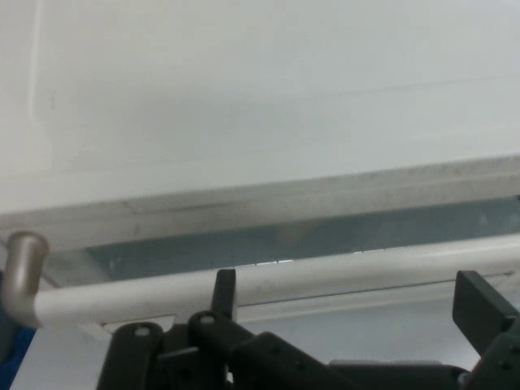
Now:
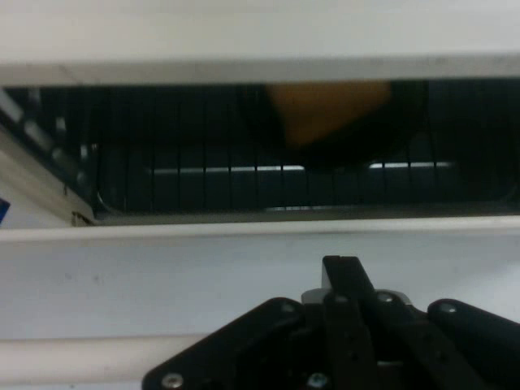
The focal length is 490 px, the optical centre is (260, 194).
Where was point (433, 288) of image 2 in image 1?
[425, 356]
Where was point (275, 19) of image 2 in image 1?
[269, 158]
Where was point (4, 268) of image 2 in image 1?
[44, 373]
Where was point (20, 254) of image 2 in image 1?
[58, 359]
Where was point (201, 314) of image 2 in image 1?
out of view
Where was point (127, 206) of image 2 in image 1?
hidden
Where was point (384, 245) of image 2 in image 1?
[377, 321]
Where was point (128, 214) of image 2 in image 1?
hidden
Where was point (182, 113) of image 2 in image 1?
hidden
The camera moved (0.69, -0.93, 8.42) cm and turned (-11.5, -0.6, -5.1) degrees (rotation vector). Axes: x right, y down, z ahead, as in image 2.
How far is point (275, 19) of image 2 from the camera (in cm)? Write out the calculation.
Same point in image 1: (269, 158)
Lens distortion: small
Without the rotation = (269, 158) rotated by (11.5, 0.6, 5.1) degrees = (282, 58)
Disparity in y = 58 - 19 = 39 px
Pixels from centre = 58 - 194 = -136 px
Depth = (focal length * move down - pixels from centre * move ahead) / disparity = (490 * (-0.93) - (-136) * 8.42) / 39 = (-455.7 - (-1145.12)) / 39 = 689.42 / 39 = 17.7 cm
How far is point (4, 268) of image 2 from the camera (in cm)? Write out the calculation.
Same point in image 1: (44, 373)
Lens distortion: small
Without the rotation = (44, 373) rotated by (11.5, 0.6, 5.1) degrees = (50, 249)
Disparity in x = 50 - 4 = 46 px
Pixels from centre = 50 - 260 = -210 px
Depth = (focal length * move right - pixels from centre * move ahead) / disparity = (490 * 0.69 - (-210) * 8.42) / 46 = (338.1 - (-1768.2)) / 46 = 2106.3 / 46 = 45.8 cm
